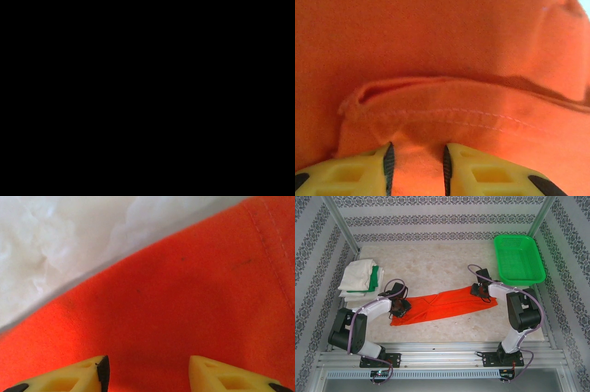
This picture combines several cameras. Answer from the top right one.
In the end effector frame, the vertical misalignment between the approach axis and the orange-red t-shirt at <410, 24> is 2 inches up.
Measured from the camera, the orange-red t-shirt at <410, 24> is 3 inches away.
